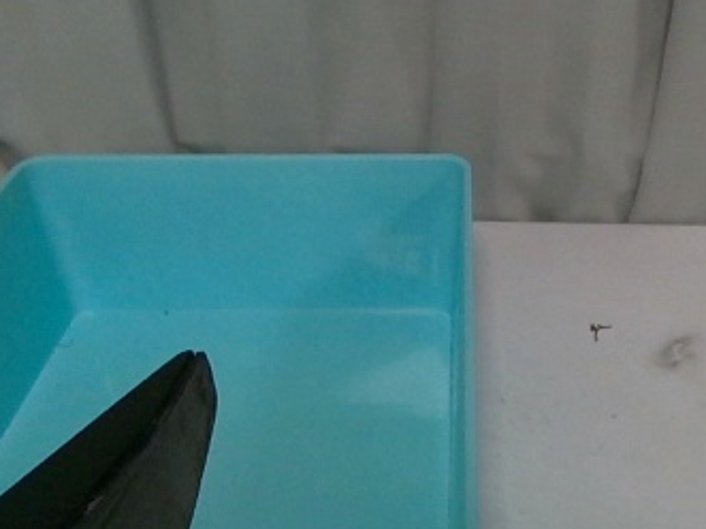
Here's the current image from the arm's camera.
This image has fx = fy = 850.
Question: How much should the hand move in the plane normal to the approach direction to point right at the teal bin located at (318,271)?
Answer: Left: 9.3 cm, then down: 22.0 cm.

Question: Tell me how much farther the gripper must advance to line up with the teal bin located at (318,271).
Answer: Approx. 31.8 cm.

